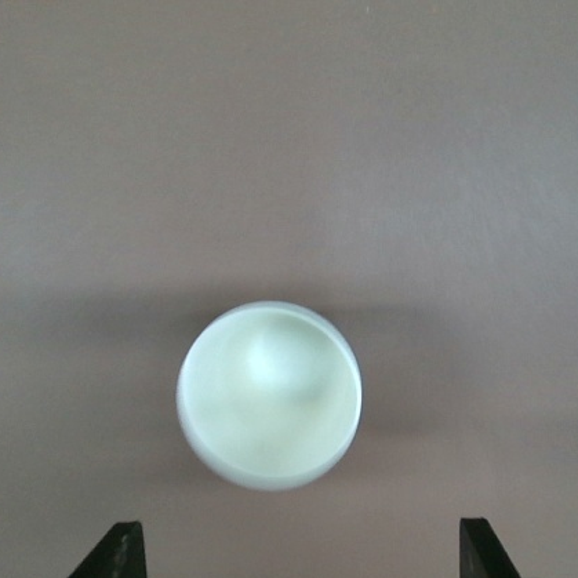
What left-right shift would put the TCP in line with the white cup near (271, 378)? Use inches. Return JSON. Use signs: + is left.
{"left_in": 0.9}
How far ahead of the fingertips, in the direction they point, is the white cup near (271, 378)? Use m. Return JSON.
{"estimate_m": 0.121}
